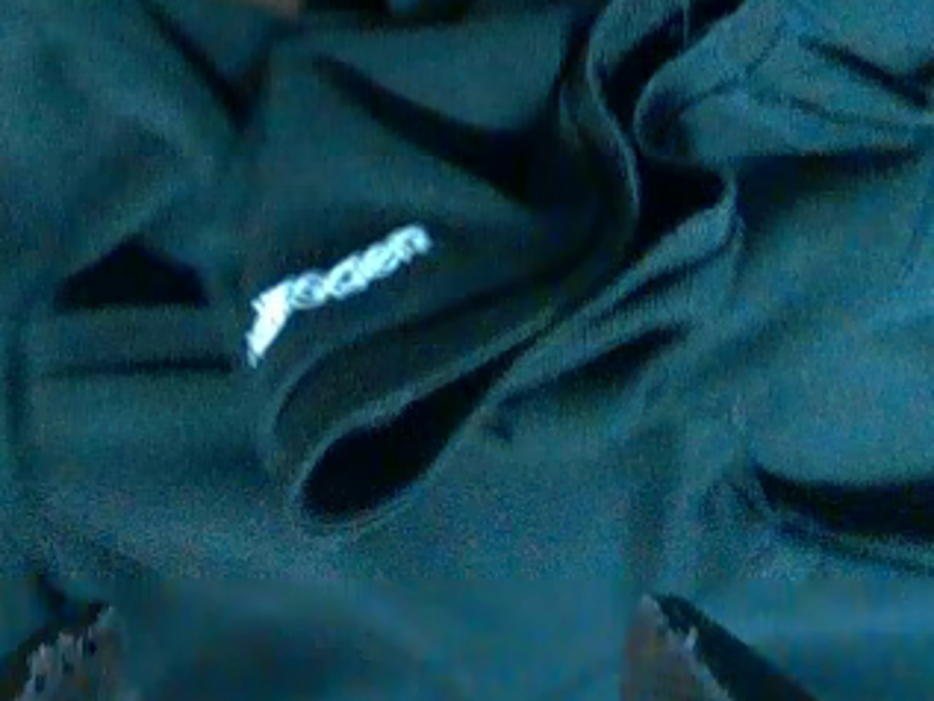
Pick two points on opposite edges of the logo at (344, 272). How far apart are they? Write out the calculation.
Actual span ≈ 3.7 cm
Endpoints: (248, 336), (413, 227)
Span in the image = √((413 - 248)² + (336 - 227)²) = 198 px
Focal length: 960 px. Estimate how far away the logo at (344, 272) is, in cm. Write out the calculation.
Depth = focal length · actual span / span in the image = 960 · 3.7 / 198 = 17.9 cm
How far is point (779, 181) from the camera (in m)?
0.191
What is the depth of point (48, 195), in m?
0.210
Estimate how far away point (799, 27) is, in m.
0.197
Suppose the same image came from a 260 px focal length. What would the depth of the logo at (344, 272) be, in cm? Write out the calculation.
Depth = focal length · actual span / span in the image = 260 · 3.7 / 198 = 4.9 cm
